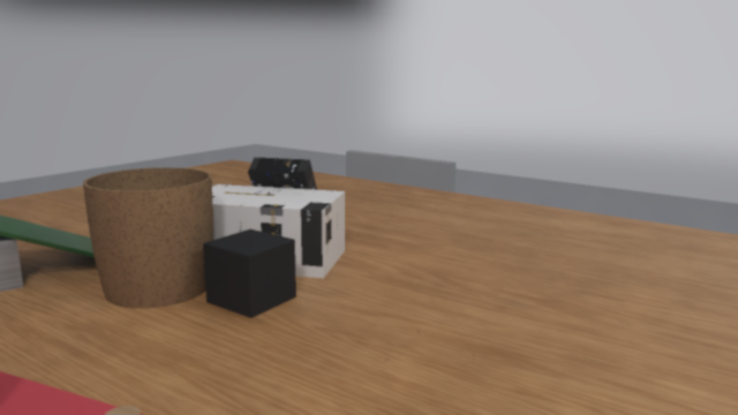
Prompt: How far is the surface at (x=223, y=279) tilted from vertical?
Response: 0°

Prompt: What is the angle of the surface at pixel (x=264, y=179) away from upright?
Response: 32°

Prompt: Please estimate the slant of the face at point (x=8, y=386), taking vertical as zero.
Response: 90°

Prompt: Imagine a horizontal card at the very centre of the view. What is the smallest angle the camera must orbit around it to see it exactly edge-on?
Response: 14°

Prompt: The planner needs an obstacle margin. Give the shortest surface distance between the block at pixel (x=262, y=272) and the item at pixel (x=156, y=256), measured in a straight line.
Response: 1.0 centimetres

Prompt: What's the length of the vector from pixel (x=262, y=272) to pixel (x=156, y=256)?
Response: 8.0 centimetres

